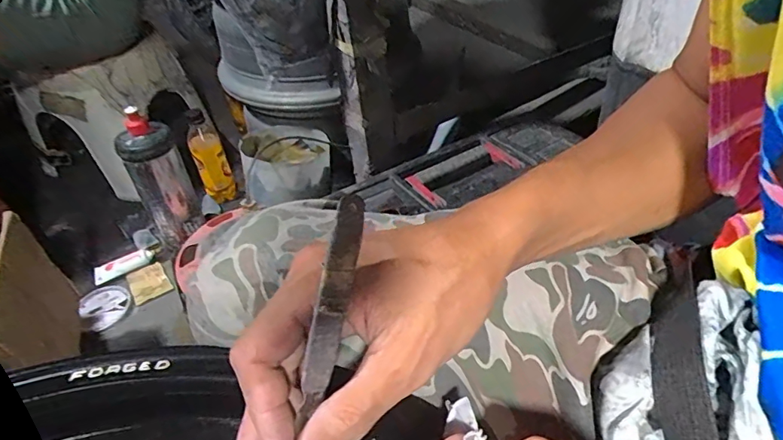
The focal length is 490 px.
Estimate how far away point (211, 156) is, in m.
0.880
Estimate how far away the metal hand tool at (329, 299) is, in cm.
20.8
